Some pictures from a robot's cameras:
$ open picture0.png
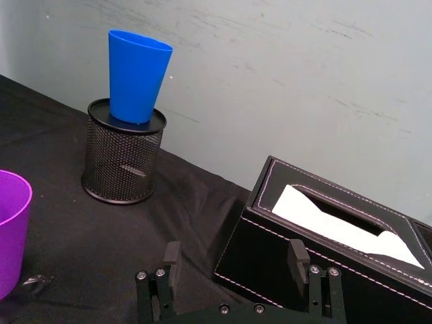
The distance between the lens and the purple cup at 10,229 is 156 millimetres.
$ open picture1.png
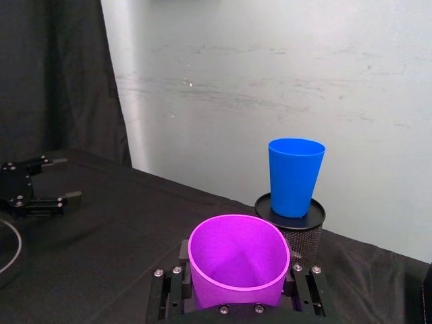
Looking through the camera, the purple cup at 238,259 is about 164 millimetres away.
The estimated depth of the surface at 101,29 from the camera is 835 millimetres.
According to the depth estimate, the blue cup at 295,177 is 285 millimetres from the camera.
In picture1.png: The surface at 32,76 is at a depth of 744 millimetres.
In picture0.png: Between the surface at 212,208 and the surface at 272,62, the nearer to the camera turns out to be the surface at 212,208.
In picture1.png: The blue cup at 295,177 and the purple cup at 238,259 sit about 148 millimetres from each other.
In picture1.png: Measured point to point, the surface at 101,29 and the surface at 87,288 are 793 millimetres apart.
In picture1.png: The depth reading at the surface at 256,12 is 677 millimetres.
